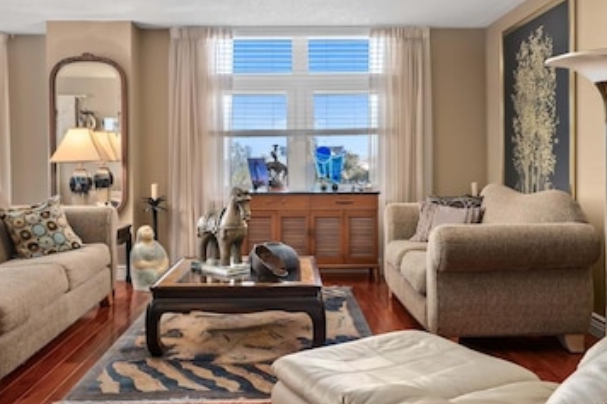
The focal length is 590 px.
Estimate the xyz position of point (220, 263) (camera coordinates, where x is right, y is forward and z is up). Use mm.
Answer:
(-497, 3546, -366)

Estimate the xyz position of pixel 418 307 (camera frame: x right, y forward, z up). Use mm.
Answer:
(699, 3592, -639)

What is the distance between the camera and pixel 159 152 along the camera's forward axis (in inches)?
229

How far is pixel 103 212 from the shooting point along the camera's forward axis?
4.49 m

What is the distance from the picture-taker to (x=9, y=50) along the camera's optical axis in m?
5.89

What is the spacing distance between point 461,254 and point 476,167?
295 centimetres

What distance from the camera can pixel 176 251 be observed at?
5791mm

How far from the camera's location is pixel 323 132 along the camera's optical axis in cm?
591

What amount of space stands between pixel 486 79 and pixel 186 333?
3.92 metres

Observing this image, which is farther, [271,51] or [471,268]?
[271,51]

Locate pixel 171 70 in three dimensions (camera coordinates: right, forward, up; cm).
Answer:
(-128, 564, 128)

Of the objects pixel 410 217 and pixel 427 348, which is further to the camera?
pixel 410 217

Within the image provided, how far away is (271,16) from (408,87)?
1506mm

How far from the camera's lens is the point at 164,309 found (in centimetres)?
310

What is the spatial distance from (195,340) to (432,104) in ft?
11.5

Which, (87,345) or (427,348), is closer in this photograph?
(427,348)

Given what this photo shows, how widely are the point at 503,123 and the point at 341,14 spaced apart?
1.78 meters

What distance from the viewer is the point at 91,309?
4.21 meters

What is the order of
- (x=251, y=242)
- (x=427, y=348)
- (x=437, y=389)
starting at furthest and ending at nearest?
(x=251, y=242) > (x=427, y=348) > (x=437, y=389)

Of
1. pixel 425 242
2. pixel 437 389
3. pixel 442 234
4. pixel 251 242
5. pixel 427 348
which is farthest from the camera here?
pixel 251 242

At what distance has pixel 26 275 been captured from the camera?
3140 millimetres

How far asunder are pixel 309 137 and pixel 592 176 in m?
2.84

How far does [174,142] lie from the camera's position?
568cm
